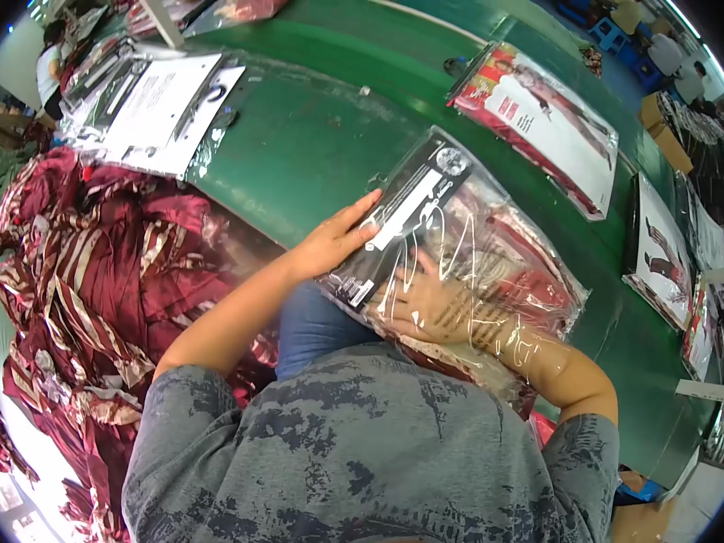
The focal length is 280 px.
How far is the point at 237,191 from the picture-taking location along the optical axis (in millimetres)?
458

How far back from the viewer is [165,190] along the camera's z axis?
646 mm

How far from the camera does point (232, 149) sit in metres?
0.461

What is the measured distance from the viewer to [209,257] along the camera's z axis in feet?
1.918

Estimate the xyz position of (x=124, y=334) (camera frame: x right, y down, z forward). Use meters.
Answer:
(-0.475, 0.123, 0.396)

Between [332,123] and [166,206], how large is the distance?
0.428 m

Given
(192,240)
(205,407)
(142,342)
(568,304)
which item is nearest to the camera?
(205,407)

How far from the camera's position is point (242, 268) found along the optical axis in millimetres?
610

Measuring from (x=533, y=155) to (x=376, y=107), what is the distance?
12.48 inches

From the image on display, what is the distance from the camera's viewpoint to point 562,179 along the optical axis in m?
0.426

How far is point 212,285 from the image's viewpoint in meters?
0.535

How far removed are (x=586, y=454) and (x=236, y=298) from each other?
442 millimetres

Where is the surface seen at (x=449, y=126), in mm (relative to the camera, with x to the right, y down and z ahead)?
(170, -281, 468)

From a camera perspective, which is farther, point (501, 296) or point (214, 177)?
point (214, 177)

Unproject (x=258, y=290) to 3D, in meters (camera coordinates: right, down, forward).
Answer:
(-0.127, 0.022, 0.325)

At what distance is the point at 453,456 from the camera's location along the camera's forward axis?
178mm

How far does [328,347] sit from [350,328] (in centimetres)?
5.4

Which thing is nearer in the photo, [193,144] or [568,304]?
[568,304]

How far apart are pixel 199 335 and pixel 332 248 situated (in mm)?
201

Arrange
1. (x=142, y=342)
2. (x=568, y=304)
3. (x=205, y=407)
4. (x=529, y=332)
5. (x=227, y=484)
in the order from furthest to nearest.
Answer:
(x=142, y=342), (x=568, y=304), (x=529, y=332), (x=205, y=407), (x=227, y=484)

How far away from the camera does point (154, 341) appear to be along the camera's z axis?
0.438 meters

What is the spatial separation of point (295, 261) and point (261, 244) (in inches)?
15.62

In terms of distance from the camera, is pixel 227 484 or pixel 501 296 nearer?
pixel 227 484
